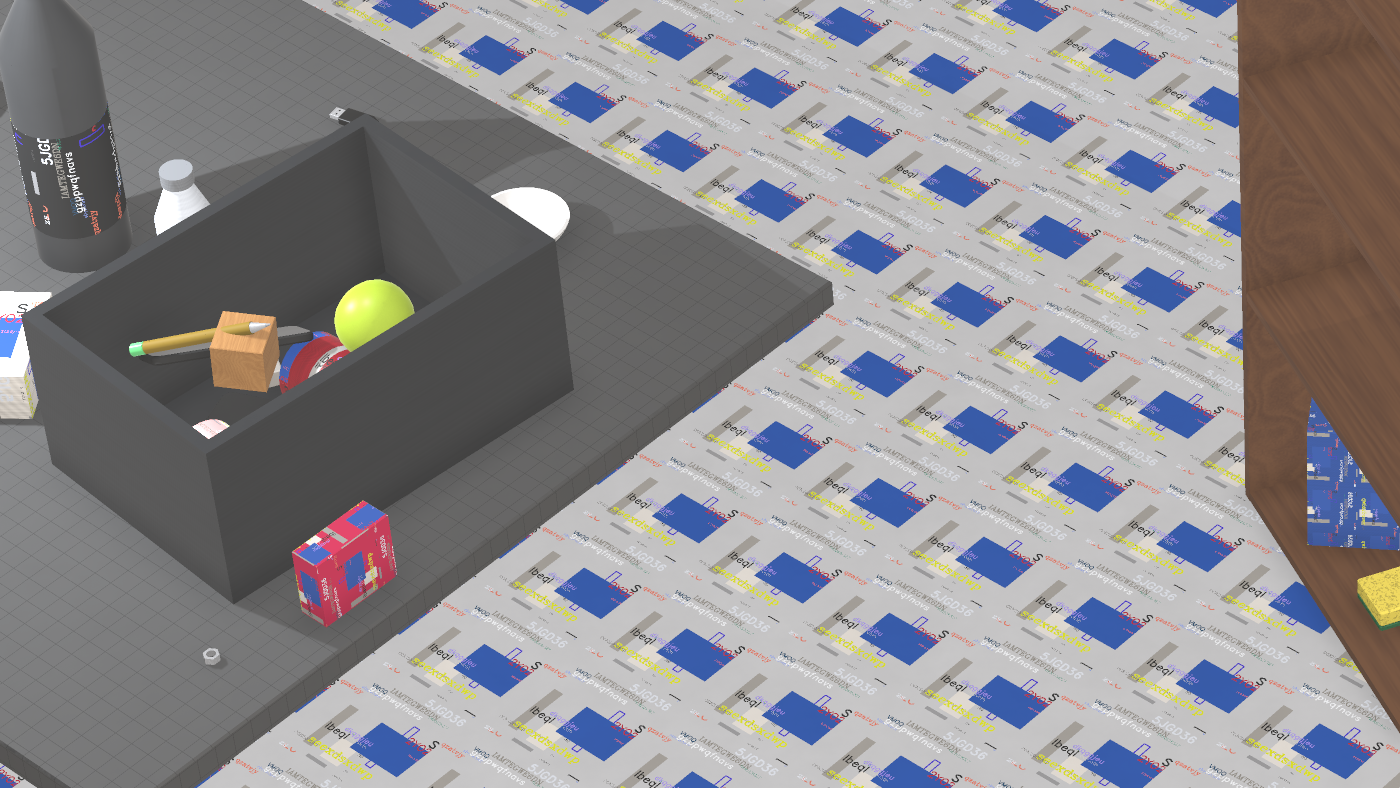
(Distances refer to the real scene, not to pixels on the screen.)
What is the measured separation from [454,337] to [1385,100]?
1202 millimetres

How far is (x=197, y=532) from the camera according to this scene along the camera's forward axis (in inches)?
178.19

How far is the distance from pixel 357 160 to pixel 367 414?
0.314 metres

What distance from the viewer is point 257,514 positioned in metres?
4.510

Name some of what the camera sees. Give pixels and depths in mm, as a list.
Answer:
- block (244, 354): 4558 mm

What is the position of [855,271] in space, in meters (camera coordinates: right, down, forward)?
(0.177, -0.139, 6.108)

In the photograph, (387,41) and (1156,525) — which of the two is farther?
(387,41)

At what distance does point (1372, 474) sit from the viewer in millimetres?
5347

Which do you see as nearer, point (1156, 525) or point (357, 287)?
point (357, 287)

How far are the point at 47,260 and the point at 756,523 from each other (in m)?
1.140

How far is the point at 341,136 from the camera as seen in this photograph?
474.2 centimetres

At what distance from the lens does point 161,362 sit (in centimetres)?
460.8

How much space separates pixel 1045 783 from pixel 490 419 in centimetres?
103.6

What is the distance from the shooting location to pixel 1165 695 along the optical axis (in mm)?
5549

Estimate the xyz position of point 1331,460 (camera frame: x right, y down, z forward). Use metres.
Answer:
(0.658, 0.069, 5.603)

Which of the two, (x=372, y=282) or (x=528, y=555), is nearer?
(x=372, y=282)

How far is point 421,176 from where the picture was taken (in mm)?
4713

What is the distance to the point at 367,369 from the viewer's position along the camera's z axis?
4.521m
